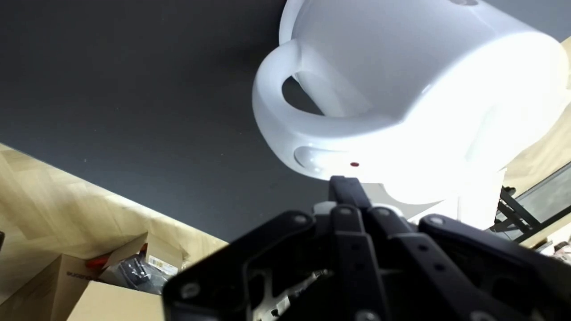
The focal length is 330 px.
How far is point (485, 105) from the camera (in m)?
0.179
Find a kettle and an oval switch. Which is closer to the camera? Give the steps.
Kettle: at (357, 58), depth ≈ 20.2 cm
Oval switch: at (314, 159), depth ≈ 18.1 cm
Depths: 18.1 < 20.2
Closer: oval switch
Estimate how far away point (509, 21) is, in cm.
17.1
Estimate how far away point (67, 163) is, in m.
0.317
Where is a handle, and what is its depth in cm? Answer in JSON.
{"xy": [276, 107], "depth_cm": 19.6}
